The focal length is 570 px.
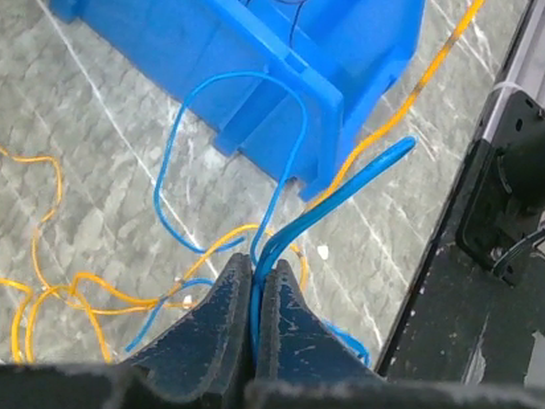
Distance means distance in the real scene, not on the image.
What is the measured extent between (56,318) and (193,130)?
0.496ft

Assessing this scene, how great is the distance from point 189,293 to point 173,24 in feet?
0.53

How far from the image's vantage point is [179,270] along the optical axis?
35.6cm

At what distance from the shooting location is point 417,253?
1.453 ft

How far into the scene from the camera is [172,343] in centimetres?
8.9

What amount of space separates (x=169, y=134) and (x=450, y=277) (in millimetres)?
243

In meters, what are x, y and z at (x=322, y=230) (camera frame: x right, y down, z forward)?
(0.036, 0.019, 0.411)

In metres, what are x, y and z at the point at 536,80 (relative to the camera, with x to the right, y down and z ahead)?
(0.276, -0.130, 0.586)

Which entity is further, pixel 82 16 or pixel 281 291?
pixel 82 16

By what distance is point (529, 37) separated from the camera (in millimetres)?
607

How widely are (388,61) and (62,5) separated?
227mm

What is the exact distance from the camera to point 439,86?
519 mm

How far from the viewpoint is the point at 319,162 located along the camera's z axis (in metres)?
0.36

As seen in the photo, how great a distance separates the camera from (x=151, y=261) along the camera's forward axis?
1.148 feet

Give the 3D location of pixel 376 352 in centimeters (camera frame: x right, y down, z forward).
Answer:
(7.3, 10.3, 39.8)

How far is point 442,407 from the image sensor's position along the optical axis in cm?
3.3

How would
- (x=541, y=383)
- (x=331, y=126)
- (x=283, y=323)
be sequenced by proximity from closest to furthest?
1. (x=283, y=323)
2. (x=331, y=126)
3. (x=541, y=383)

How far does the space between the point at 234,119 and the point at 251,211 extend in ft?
0.22

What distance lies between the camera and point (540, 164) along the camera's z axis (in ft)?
1.50

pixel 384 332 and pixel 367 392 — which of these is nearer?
pixel 367 392

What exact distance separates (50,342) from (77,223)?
0.07 metres

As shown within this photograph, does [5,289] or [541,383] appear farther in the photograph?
[541,383]

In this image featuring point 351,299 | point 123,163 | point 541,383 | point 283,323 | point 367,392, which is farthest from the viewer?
point 541,383
